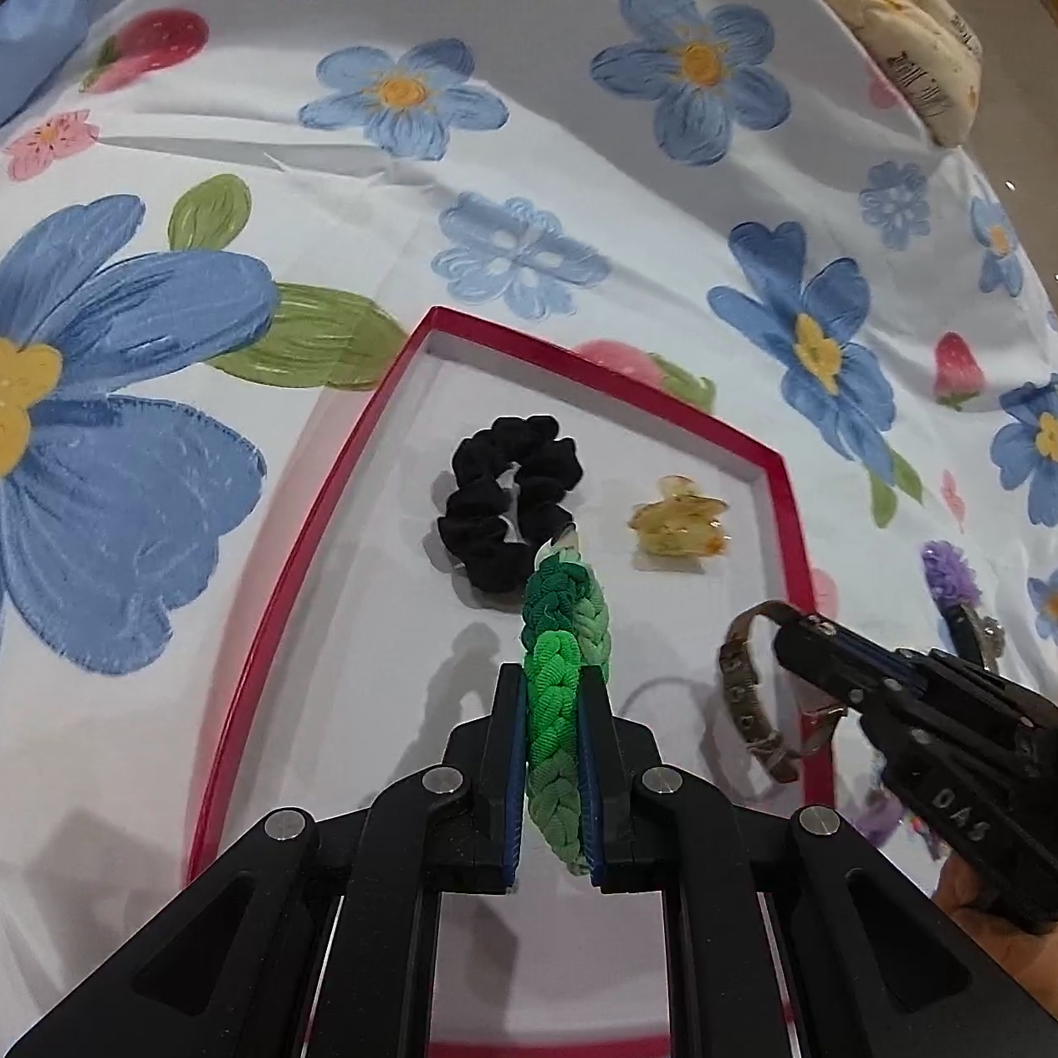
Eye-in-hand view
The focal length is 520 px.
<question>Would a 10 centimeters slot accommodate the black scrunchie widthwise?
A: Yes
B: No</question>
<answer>A</answer>
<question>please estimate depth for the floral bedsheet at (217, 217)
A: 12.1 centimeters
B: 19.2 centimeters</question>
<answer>B</answer>
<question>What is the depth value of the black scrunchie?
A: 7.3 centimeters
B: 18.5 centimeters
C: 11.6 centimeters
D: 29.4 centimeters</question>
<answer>B</answer>
